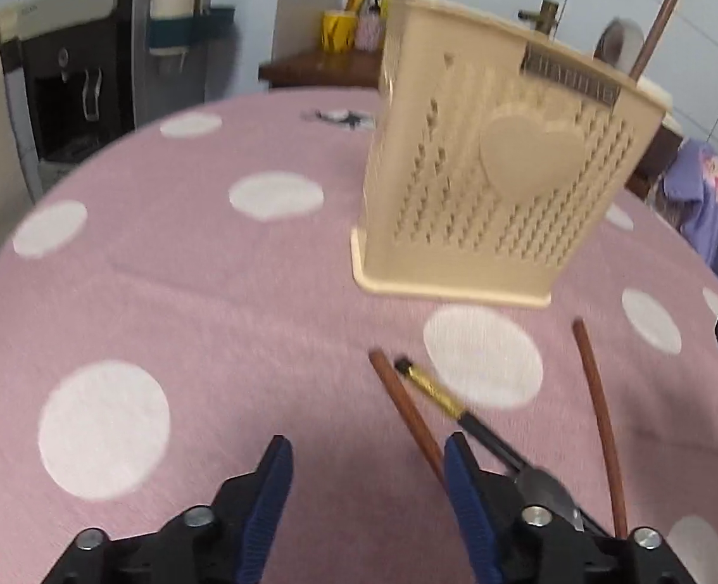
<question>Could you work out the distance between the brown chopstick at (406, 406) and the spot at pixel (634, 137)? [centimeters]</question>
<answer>17.6</answer>
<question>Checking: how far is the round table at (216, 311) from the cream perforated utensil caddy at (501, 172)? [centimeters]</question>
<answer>15.7</answer>
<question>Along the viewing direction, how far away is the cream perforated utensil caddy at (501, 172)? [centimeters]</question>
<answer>16.7</answer>
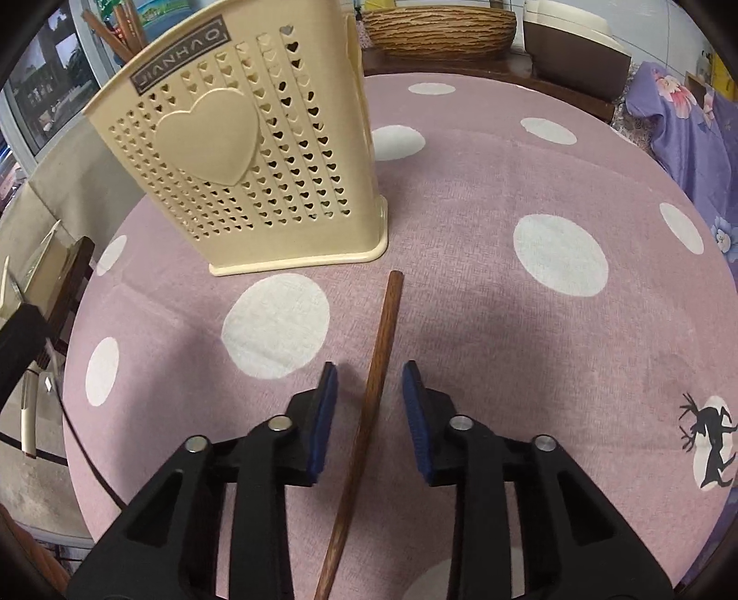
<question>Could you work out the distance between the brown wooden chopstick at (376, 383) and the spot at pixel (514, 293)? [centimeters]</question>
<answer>8.8</answer>
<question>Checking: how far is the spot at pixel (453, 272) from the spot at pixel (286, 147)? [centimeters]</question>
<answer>10.9</answer>
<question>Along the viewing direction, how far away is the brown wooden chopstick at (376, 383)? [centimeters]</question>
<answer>12.6</answer>
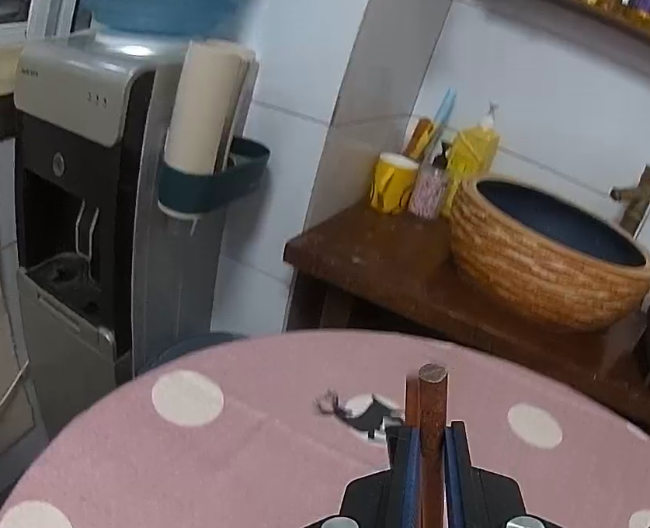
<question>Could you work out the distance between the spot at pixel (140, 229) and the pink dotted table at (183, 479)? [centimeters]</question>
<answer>42.2</answer>
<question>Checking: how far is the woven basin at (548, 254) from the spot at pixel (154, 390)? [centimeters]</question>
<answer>52.8</answer>
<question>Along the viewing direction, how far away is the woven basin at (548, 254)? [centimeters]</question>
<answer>61.1</answer>
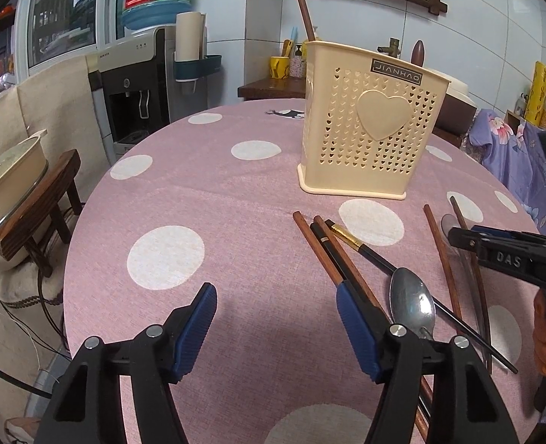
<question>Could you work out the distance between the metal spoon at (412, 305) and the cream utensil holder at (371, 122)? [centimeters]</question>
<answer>15.9</answer>
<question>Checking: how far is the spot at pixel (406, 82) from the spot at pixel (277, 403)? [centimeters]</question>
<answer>26.1</answer>
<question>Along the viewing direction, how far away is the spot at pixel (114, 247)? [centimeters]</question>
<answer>17.9</answer>
